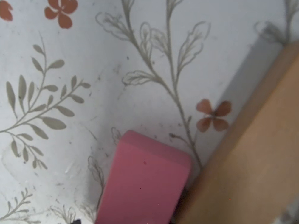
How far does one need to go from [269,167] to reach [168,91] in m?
0.043

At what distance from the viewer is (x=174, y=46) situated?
0.083 m

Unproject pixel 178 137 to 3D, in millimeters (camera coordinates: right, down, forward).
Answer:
(12, 10, 89)

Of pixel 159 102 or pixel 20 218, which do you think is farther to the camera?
pixel 20 218

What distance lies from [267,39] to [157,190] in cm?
6.6

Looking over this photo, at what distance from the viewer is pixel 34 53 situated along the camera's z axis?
0.093 m

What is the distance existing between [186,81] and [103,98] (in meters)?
0.038

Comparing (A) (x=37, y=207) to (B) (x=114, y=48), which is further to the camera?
(A) (x=37, y=207)

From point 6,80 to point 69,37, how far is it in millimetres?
43

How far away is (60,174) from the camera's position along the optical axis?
0.102 metres

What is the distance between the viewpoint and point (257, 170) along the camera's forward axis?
72 millimetres

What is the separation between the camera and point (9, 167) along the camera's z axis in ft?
0.352

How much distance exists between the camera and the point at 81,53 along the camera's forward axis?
9.0cm

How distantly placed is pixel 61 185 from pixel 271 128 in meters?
0.098

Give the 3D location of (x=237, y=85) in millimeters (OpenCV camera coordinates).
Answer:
(33, -9, 82)

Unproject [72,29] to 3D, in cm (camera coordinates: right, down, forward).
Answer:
(-3.5, -3.5, 8.9)

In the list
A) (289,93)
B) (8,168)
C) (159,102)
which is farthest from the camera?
(8,168)

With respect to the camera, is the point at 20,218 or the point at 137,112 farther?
the point at 20,218

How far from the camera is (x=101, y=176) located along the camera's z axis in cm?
9.8

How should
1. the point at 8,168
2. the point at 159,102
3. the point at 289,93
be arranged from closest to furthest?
1. the point at 289,93
2. the point at 159,102
3. the point at 8,168

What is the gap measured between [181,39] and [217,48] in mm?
14

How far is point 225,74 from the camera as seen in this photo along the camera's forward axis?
8.2 cm

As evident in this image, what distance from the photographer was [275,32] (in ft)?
0.254
